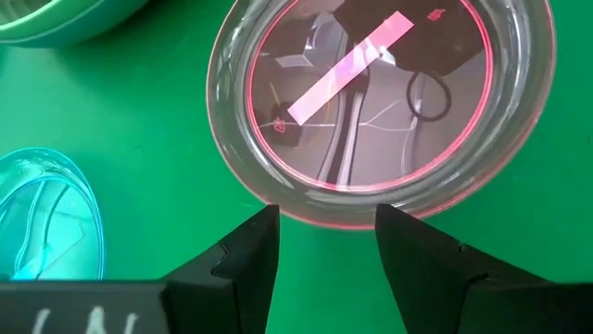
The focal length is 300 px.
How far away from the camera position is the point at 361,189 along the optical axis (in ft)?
0.448

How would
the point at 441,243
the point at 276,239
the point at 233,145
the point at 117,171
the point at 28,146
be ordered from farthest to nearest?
1. the point at 28,146
2. the point at 117,171
3. the point at 233,145
4. the point at 276,239
5. the point at 441,243

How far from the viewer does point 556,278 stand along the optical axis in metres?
0.109

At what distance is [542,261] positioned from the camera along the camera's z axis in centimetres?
11.1

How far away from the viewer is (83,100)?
0.212m

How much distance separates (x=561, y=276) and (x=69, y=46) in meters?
0.327

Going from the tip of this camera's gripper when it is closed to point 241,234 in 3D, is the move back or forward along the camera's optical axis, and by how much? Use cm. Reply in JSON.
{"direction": "back", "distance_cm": 3.0}

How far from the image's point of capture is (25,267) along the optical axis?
0.636 feet

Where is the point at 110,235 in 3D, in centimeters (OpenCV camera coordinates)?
(-11.3, 3.9, 17.8)

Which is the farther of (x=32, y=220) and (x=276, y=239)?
(x=32, y=220)

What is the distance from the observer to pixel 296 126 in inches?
6.04

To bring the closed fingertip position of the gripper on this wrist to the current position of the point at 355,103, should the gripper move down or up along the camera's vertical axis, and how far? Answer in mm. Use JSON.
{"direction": "up", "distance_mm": 51}

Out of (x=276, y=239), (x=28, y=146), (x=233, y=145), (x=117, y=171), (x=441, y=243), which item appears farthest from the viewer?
(x=28, y=146)

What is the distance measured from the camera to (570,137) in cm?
11.6

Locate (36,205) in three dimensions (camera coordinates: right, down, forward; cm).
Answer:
(-17.9, 2.4, 20.2)

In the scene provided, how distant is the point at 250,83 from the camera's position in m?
0.166

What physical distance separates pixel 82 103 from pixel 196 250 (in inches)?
5.68

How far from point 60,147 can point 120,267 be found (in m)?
0.104

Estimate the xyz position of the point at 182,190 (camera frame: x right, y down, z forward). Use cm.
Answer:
(-6.5, 1.2, 16.9)

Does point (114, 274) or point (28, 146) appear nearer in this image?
point (114, 274)

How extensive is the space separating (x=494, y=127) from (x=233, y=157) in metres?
0.116

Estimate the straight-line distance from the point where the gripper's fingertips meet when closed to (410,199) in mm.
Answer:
40

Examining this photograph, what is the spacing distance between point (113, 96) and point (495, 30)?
22.5 centimetres

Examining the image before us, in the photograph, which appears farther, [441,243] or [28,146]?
[28,146]

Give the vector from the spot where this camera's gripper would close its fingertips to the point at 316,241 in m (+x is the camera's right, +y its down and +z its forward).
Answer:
(-0.002, 0.015, 0.032)

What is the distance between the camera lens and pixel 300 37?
0.163 m

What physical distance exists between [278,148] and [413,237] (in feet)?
0.298
